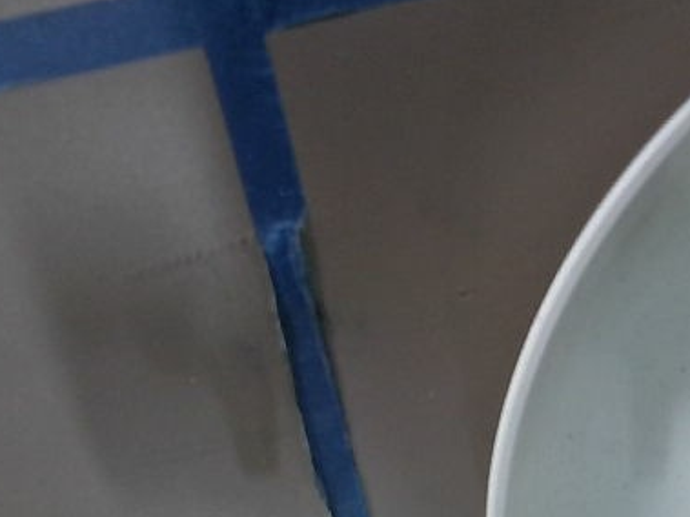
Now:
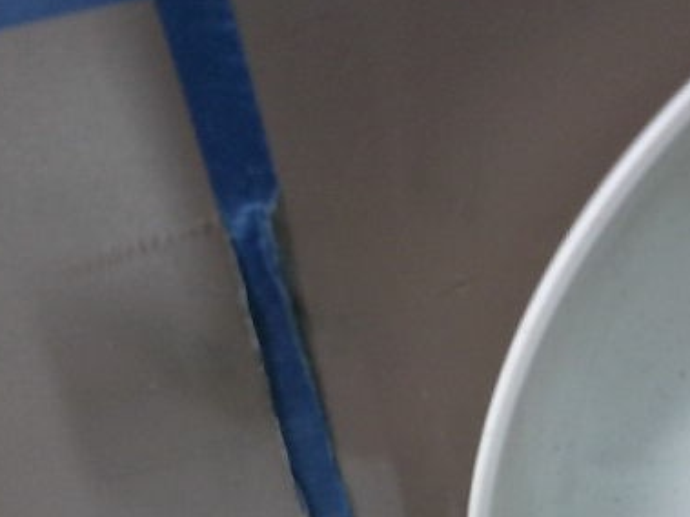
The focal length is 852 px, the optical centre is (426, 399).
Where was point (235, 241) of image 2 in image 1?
[268, 254]
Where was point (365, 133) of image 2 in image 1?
[381, 162]
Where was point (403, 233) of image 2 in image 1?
[413, 249]
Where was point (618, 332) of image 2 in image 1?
[604, 339]
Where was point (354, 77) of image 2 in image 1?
[372, 114]
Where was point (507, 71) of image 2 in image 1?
[504, 110]
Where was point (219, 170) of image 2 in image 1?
[255, 193]
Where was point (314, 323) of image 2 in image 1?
[334, 327]
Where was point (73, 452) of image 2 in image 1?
[121, 439]
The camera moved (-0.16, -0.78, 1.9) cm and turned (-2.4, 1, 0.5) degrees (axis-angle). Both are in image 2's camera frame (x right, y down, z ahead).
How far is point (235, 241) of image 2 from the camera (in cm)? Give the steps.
Match in image 1: (268, 254)
Lens distortion: small
Without the rotation = (268, 254) rotated by (2.4, -1, -0.5) degrees = (250, 218)
Disparity in y = 218 - 241 = -23 px
Pixels from centre = 218 - 399 = -181 px
Depth = (focal length * move down - pixels from centre * move ahead) / disparity = (852 * (-0.78) - (-181) * 1.9) / (-23) = (-664.56 - (-343.9)) / (-23) = -320.66 / (-23) = 13.9 cm
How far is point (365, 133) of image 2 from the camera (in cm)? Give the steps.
Match in image 1: (381, 162)
Lens distortion: small
Without the rotation = (381, 162) rotated by (2.4, -1, -0.5) degrees = (363, 123)
Disparity in y = 123 - 133 = -10 px
Pixels from centre = 123 - 399 = -276 px
Depth = (focal length * move down - pixels from centre * move ahead) / disparity = (852 * (-0.78) - (-276) * 1.9) / (-10) = (-664.56 - (-524.4)) / (-10) = -140.16 / (-10) = 14.0 cm
